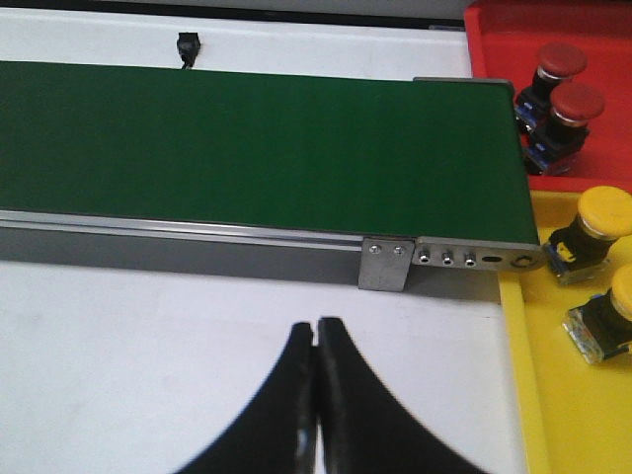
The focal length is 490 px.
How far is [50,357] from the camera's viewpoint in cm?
33.9

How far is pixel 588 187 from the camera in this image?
14.63 inches

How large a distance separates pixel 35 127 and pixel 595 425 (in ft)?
1.430

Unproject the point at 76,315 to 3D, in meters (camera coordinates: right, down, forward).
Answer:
(-0.172, 0.065, 0.356)

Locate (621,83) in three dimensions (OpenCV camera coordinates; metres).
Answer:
(0.303, -0.140, 0.482)

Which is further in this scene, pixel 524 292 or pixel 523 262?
pixel 524 292

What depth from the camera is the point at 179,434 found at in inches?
12.16

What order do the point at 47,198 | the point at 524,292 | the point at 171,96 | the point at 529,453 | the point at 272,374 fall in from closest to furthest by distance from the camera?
the point at 272,374
the point at 529,453
the point at 47,198
the point at 524,292
the point at 171,96

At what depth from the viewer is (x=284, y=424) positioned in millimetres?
72

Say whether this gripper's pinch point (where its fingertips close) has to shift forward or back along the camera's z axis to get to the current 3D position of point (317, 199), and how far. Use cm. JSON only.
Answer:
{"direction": "forward", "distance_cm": 20.7}

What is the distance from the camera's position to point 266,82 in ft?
1.277

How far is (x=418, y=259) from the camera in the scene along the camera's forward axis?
312mm

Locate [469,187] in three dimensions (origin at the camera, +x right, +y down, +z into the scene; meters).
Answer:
(0.105, -0.026, 0.327)

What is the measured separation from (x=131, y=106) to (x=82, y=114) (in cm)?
3.7

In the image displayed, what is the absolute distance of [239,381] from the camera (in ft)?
1.073

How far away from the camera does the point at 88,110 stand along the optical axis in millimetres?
376

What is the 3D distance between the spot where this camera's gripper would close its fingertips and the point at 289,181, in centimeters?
22.6

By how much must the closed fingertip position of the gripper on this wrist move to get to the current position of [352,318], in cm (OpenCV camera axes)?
(2.5, 3.5, 23.3)

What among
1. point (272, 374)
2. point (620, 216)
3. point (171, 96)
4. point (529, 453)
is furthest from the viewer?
point (171, 96)

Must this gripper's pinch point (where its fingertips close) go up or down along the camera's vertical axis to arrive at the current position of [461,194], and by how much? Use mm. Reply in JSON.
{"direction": "up", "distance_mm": 53}

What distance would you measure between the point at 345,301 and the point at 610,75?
36.5 cm

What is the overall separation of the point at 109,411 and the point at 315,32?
0.422 meters

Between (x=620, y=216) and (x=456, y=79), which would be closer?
(x=620, y=216)

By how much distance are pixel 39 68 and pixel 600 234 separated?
0.438 m

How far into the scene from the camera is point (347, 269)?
0.346 m

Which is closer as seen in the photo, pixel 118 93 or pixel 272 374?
pixel 272 374
